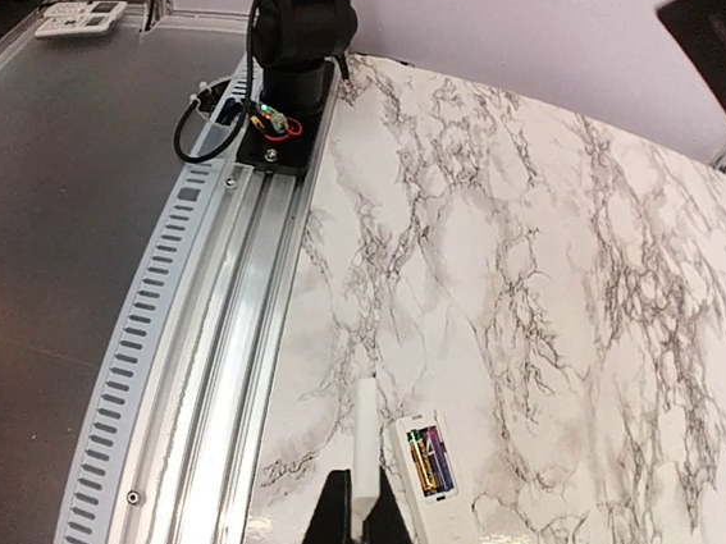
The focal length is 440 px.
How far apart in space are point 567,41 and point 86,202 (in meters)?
0.64

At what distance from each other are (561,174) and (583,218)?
0.07m

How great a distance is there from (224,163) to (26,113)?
0.935 feet

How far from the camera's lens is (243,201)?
0.38m

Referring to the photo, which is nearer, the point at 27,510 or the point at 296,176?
the point at 27,510

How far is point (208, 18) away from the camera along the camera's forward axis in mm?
538

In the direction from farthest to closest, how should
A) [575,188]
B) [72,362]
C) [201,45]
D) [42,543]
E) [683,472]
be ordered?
1. [201,45]
2. [575,188]
3. [683,472]
4. [72,362]
5. [42,543]

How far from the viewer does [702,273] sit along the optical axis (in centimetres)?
44.4

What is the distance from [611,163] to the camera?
516mm

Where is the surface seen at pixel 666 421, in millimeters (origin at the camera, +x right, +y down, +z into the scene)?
(284, 140, 330)

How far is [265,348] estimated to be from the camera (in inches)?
12.29

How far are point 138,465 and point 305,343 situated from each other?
0.489ft

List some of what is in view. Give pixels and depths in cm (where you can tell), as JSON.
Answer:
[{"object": "remote control", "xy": [447, 513]}, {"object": "aluminium rail", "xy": [219, 343], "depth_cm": 30.7}]

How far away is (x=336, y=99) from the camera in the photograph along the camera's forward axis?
47.7 cm

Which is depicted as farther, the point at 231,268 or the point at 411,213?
the point at 411,213

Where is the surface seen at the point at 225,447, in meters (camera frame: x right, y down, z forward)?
(-0.091, 0.118, 0.270)

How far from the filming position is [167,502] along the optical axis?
24.2 centimetres

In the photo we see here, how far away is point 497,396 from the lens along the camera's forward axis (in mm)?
323
